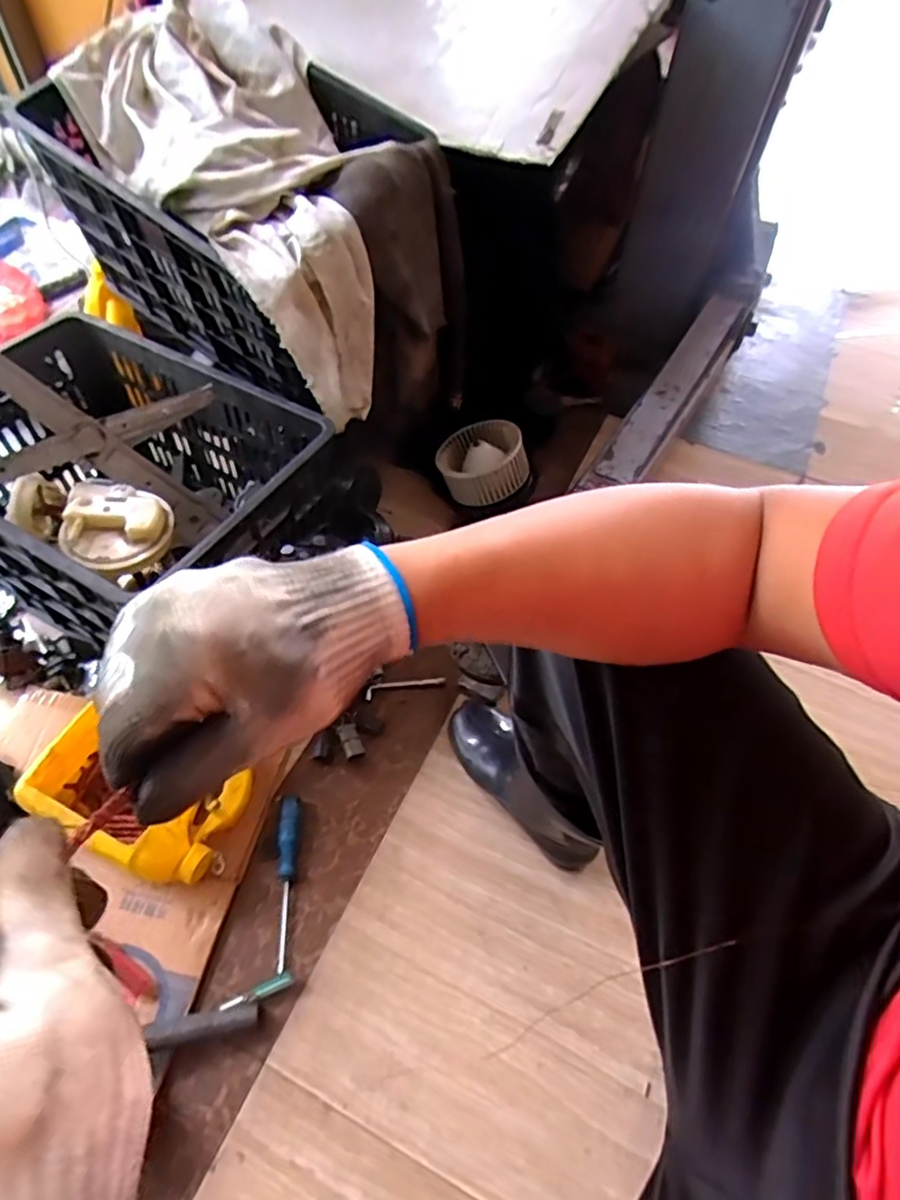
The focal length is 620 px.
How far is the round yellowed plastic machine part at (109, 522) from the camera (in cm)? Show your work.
Edges: (58, 531), (174, 531)
Real size parallel to the image plane: about 13.4 cm
Size in pixels = 174 - 58 = 116 px
Distance from the camera = focal length * real size / size in pixels = 620 * 13.4 / 116 = 71.6 cm
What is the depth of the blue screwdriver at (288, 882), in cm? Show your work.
Edges: (291, 795), (280, 976)
Real size parallel to the image plane: about 21.1 cm
Size in pixels = sqrt((291 - 280)^2 + (976 - 795)^2) = 181 px
Distance from the camera = focal length * real size / size in pixels = 620 * 21.1 / 181 = 72.3 cm
